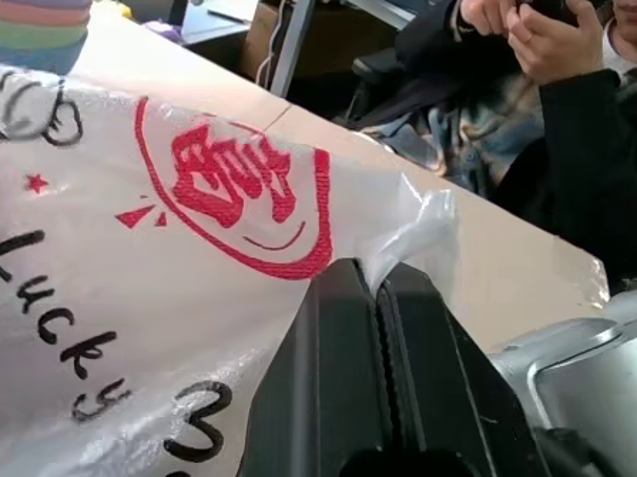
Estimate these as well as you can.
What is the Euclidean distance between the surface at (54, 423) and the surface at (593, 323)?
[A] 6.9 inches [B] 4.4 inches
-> A
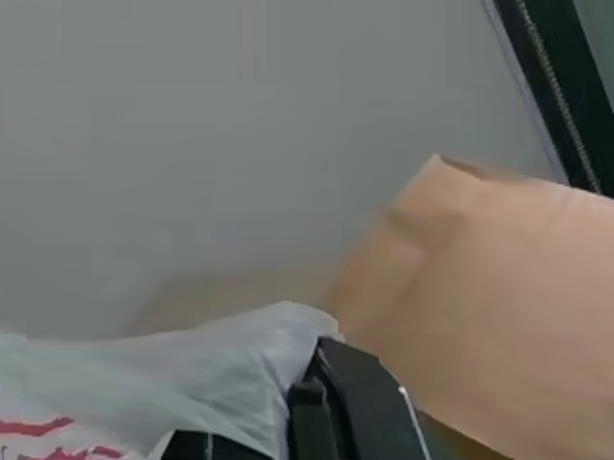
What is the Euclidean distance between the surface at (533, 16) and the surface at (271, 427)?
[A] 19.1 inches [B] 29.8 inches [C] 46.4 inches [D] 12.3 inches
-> B
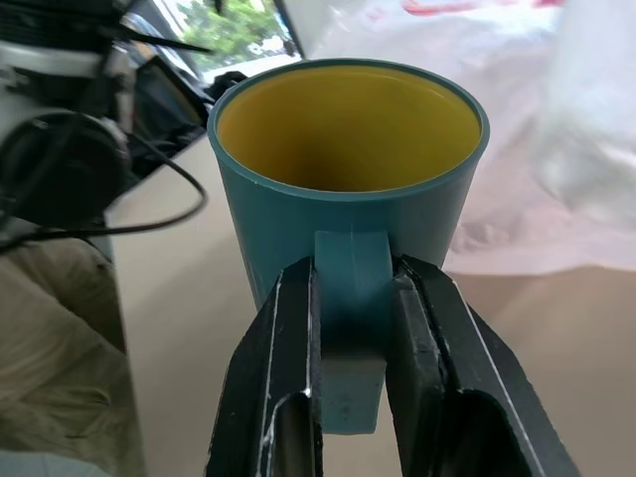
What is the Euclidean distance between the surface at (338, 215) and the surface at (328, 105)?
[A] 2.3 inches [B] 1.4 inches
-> A
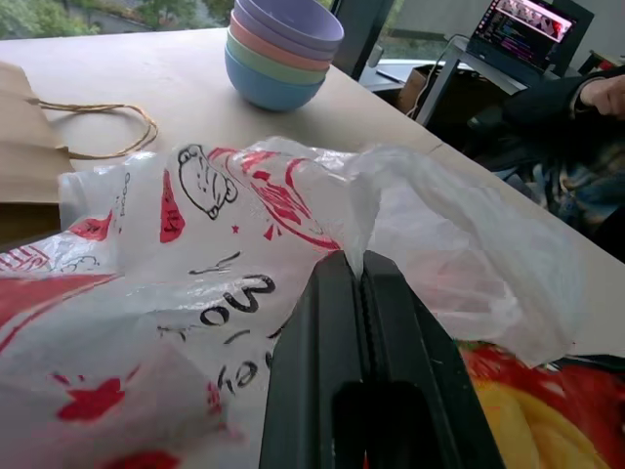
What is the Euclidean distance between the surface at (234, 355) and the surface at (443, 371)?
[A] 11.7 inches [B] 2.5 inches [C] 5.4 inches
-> B
